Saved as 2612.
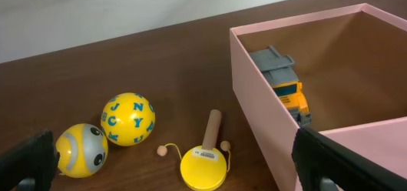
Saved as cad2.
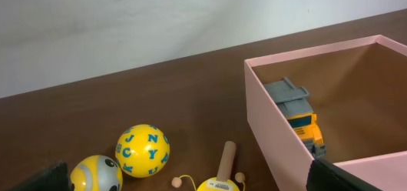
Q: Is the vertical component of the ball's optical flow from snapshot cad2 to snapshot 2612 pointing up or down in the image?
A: up
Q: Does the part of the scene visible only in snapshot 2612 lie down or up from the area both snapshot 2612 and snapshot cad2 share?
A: down
